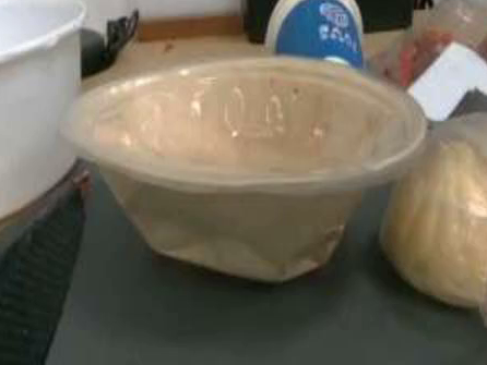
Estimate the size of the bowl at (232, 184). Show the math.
Physical size ≈ 12.4 cm
Edges: (216, 269), (258, 57)
Size in pixels = √((258 - 216)² + (269 - 57)²) = 216 px
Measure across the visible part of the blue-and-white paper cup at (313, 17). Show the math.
Physical size ≈ 7.6 cm
Edges: (273, 11), (361, 26)
Size in pixels = √((361 - 273)² + (26 - 11)²) = 89 px
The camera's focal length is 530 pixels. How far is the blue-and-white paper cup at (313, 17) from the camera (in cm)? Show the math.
Depth = focal length · physical size / size in pixels = 530 · 7.6 / 89 = 45.3 cm
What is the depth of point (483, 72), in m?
0.45
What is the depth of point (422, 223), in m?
0.25
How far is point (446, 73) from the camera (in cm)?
43.2
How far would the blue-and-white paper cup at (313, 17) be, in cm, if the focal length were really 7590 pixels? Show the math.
Depth = focal length · physical size / size in pixels = 7590 · 7.6 / 89 = 648.1 cm
